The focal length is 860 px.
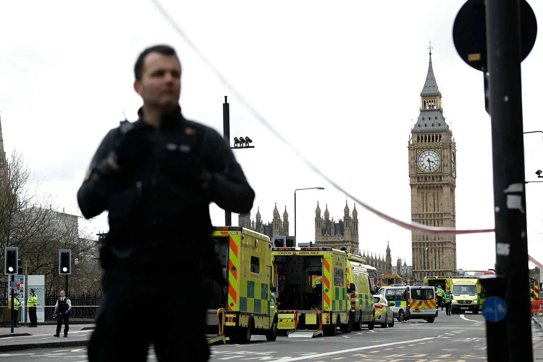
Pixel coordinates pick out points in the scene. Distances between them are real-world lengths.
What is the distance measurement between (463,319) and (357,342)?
88.6 ft

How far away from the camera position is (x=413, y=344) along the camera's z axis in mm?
20625

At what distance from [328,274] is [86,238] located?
33.4 m

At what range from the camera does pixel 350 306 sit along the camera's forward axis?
28953 mm

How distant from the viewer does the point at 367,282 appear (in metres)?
32.9

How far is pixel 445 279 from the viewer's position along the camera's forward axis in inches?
3147

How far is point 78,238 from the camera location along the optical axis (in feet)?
177

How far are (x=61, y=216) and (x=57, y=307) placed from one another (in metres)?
34.7

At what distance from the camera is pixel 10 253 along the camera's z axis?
1045 inches

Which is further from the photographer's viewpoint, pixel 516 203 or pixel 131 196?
pixel 516 203

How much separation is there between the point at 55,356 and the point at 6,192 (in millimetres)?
32049

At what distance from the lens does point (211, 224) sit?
3.30m

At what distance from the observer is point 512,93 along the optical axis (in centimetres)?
464

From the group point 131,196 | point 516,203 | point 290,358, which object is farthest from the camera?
point 290,358

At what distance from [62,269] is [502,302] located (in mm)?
24613

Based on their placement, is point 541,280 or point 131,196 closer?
point 131,196

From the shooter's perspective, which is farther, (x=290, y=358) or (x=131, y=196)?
(x=290, y=358)

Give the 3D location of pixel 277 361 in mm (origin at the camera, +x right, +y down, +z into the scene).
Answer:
(98, 2953, 14172)

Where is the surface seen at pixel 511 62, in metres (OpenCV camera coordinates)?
(1.30, -0.64, 4.68)

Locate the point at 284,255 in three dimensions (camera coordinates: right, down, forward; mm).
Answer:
(410, 2320, 26828)

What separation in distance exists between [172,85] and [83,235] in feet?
182

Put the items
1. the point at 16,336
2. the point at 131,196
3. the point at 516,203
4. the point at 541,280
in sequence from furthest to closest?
the point at 541,280, the point at 16,336, the point at 516,203, the point at 131,196

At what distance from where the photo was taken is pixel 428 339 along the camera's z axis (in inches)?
900
